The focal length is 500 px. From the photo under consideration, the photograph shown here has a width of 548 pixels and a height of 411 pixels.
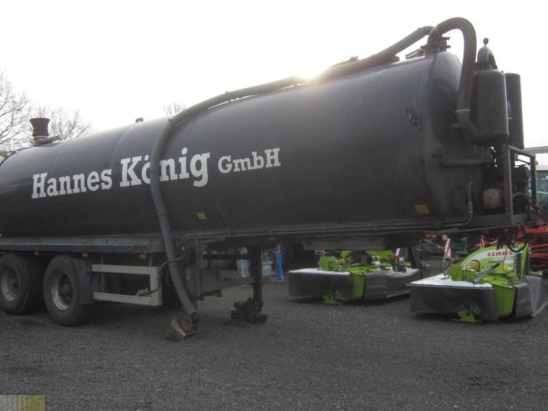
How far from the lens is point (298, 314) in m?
8.39

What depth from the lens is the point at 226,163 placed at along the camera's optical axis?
19.8ft

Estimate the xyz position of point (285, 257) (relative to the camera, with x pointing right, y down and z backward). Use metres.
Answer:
(0.36, 1.59, -15.26)

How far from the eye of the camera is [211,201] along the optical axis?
6.25 m

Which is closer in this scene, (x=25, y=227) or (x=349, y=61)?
(x=349, y=61)

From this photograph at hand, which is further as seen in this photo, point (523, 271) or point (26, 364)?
point (523, 271)

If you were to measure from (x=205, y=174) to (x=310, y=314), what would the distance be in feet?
11.2

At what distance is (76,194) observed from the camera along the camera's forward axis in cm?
767

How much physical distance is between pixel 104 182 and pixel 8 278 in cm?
332

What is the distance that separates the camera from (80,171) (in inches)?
301

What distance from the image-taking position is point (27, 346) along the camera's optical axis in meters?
6.36

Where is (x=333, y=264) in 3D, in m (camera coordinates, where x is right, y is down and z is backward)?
(1.15, 1.15, -9.77)

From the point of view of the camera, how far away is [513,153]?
16.9 feet

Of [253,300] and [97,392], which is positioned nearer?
[97,392]

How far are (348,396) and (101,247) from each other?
4344 millimetres

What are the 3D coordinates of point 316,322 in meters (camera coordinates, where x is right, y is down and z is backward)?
(0.66, 1.79, -7.74)

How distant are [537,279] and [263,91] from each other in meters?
5.56

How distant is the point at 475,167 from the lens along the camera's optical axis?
4984 mm

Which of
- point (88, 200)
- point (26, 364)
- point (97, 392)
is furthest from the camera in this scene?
point (88, 200)

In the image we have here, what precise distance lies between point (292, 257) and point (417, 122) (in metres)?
12.1

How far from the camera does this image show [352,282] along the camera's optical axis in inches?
364

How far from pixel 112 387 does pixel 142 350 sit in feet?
4.71

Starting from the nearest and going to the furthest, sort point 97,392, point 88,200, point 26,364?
point 97,392, point 26,364, point 88,200
